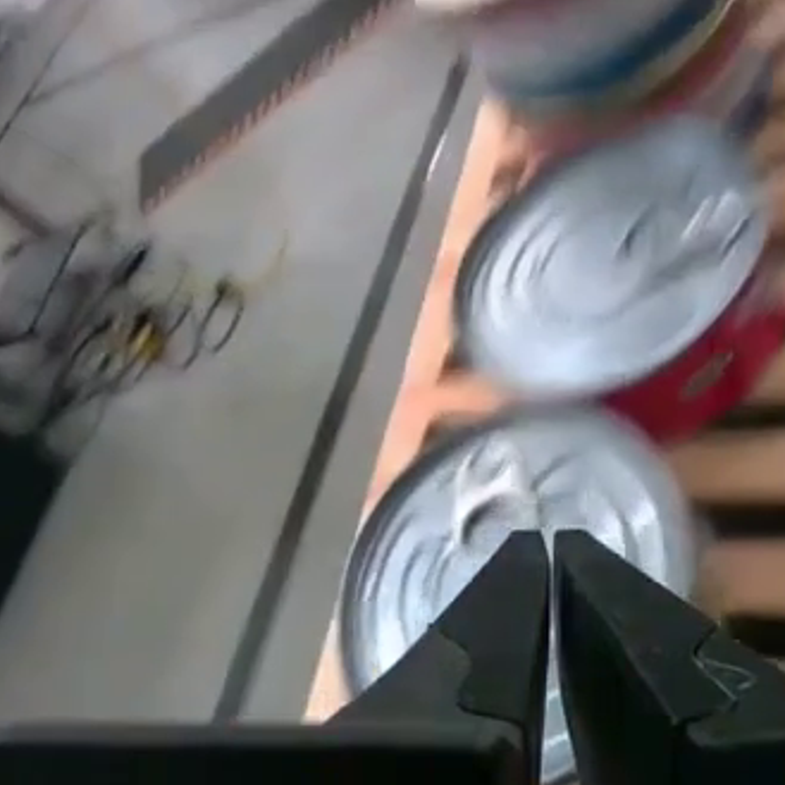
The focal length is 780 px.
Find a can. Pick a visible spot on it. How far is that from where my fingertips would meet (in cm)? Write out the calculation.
Where the fingertips would meet: pixel (551, 562), depth ≈ 11.0 cm
Can: pixel (619, 308), depth ≈ 18.7 cm
Forward = object depth − fingertip depth = 18.7 − 11.0 = 7.7 cm
Right of the fingertips ≈ 2.4 cm
Down from the fingertips ≈ -4.8 cm
Total distance = √(forward² + right² + down²) = √(7.7² + 2.4² + (-4.8)²) = 9.4 cm
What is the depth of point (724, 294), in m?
0.17
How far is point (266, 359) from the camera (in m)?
2.07
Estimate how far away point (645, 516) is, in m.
0.15
